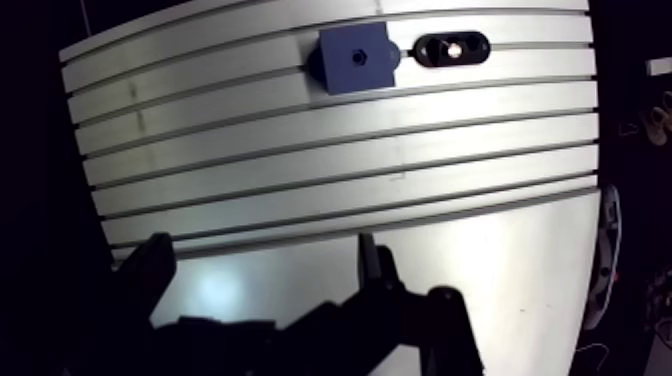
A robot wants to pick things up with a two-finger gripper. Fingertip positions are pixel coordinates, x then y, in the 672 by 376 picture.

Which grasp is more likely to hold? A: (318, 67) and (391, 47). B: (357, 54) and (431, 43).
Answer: A

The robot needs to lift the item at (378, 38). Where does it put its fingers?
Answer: [[316, 64], [393, 54]]

